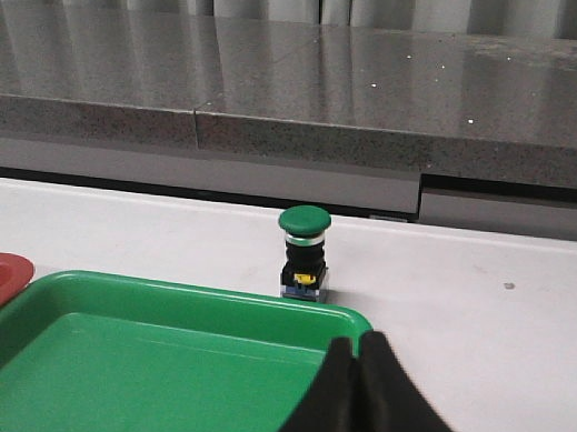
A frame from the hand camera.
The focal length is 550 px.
Would the green tray at (145,389) have to shift to the right or to the left to be centred horizontally in the shot?
[a] right [b] left
-> a
Relative to the green tray at (145,389), where is the green button at (305,220) along the camera's left/right, up/down and forward/back axes?
[a] right 3.8 in / down 4.2 in / forward 1.8 in [b] right 3.8 in / up 4.2 in / forward 1.8 in [c] left 3.8 in / up 4.2 in / forward 1.8 in [d] left 3.8 in / down 4.2 in / forward 1.8 in
-> b
